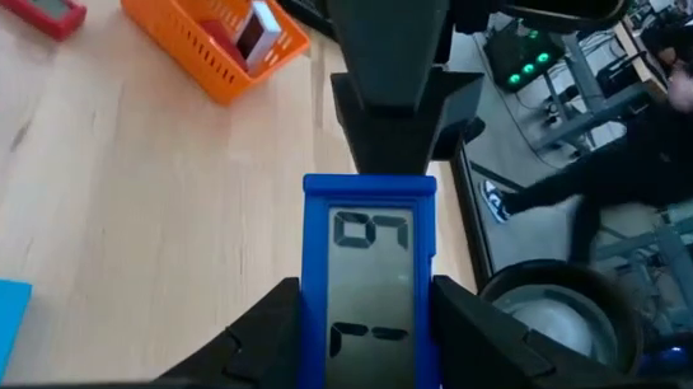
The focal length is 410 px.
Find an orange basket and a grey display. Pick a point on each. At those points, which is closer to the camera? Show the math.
Orange basket: pixel (214, 74), depth ≈ 35.6 cm
Grey display: pixel (370, 294), depth ≈ 9.9 cm
Compare the depths: 9.9 < 35.6
Closer: grey display
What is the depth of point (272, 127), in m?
0.415
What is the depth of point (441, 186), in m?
0.558
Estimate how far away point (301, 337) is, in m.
0.095
